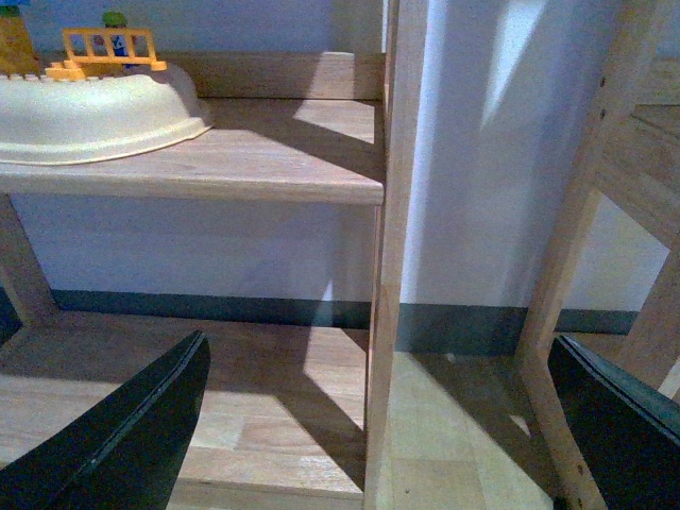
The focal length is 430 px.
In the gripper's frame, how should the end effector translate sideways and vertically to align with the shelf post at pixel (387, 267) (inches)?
Shift 1.1 inches to the right and 4.0 inches down.
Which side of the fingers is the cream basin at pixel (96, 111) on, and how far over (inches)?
It comes to 7.8 inches to the left.
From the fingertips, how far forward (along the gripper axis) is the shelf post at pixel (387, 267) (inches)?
Around 8.3 inches to go.
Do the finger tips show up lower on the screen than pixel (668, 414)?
No.
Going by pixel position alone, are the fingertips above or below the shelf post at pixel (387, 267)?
In the picture, the fingertips are below the shelf post at pixel (387, 267).
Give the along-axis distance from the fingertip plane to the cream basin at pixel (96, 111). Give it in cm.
Still 26.6 centimetres.
